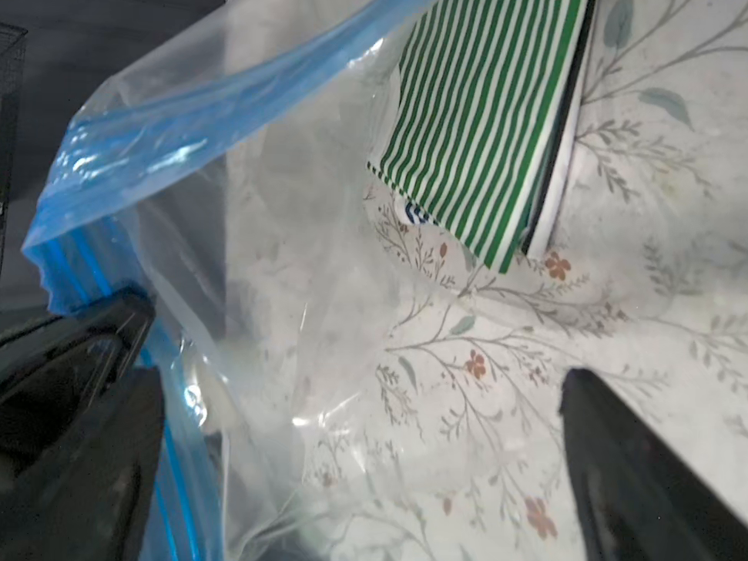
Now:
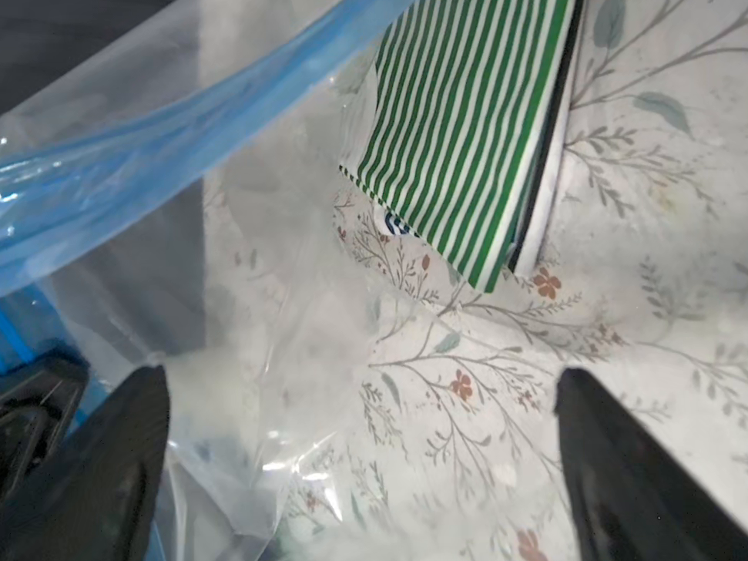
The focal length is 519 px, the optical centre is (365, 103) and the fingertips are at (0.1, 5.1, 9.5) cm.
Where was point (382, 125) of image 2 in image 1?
[404, 120]
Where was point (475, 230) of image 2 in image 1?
[491, 216]
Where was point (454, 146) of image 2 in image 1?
[473, 139]
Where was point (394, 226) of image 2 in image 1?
[413, 215]
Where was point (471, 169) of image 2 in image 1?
[487, 161]
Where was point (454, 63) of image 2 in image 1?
[474, 61]
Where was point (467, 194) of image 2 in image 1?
[483, 184]
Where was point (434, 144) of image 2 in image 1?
[454, 138]
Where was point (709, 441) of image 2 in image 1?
[704, 405]
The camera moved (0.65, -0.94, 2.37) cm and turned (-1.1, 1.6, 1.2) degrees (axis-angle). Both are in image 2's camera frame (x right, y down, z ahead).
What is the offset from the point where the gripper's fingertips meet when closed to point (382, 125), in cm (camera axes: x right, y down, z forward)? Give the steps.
Match in image 1: (404, 120)
Lens distortion: small, but non-square pixels can throw off triangulation
Depth ≈ 34.4 cm
Right of the camera = (x - centre x) * depth / focal length = (382 - 365) * 34.4 / 519 = 1.1 cm
Down from the camera = (y - centre y) * depth / focal length = (125 - 103) * 34.4 / 519 = 1.5 cm
Offset = (right, down, depth) - fingertips = (1.1, 1.5, 34.4) - (0.1, 5.1, 9.5) = (1.0, -3.6, 24.9) cm
Between the fingers? no
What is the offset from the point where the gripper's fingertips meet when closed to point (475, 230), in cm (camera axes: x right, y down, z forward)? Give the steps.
Match in image 1: (491, 216)
Lens distortion: small
Without the rotation = (491, 216) rotated by (1.1, -1.6, -1.2) degrees = (477, 202)
Disparity in y = 202 - 230 = -28 px
Pixels from centre = 202 - 103 = 99 px
Depth = (focal length * move down - pixels from centre * move ahead) / disparity = (519 * (-0.94) - 99 * 2.37) / (-28) = (-487.86 - 234.63) / (-28) = -722.49 / (-28) = 25.8 cm
Right of the camera ≈ 5.5 cm
Down from the camera ≈ 5.9 cm
Offset = (right, down, depth) - fingertips = (5.5, 5.9, 25.8) - (0.1, 5.1, 9.5) = (5.4, 0.8, 16.3) cm
Between the fingers? no
